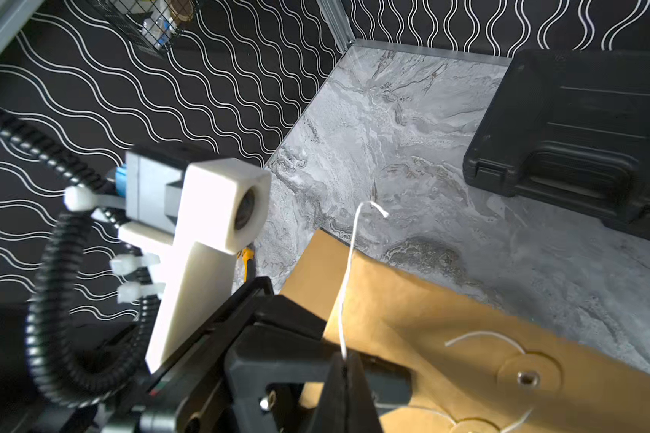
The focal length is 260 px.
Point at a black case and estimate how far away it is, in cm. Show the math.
Location: (605, 138)
Endpoints: (592, 217), (595, 52)
Size in pixels = sqrt((595 - 592)^2 + (217 - 52)^2) = 165 px
Actual size: about 19.7 cm
Distance = focal length * actual size / size in pixels = 260 * 19.7 / 165 = 31.0 cm
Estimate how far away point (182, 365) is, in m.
0.104
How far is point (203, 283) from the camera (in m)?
0.112
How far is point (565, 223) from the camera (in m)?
0.324
